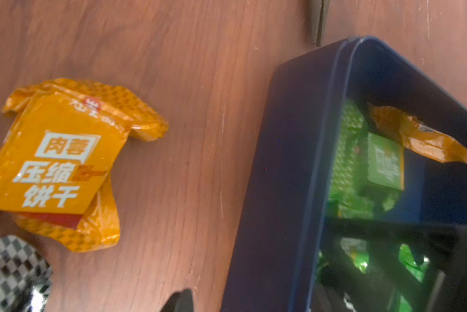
To line the hand up with the orange cookie packet at 42,179, how far left or right, and how far up or down? In inches, please. Round it. Tell me briefly.
Answer: 3 inches to the left and 1 inch up.
Would the hand remain short of the orange cookie packet at 42,179 following a 0.4 inches forward move along its axis? Return a boolean.
Answer: True
